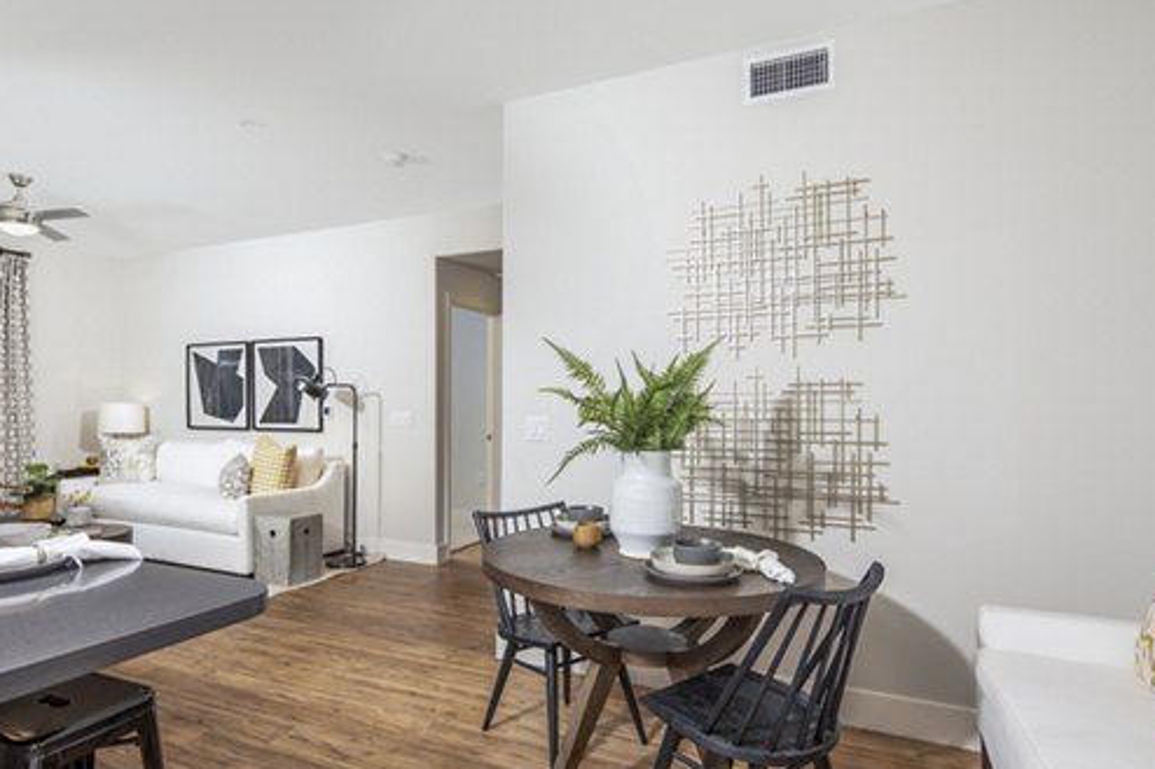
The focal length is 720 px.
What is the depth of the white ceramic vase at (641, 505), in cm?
218.2
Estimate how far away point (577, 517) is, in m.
2.549
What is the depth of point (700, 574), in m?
1.876
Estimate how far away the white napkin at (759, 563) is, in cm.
196.2
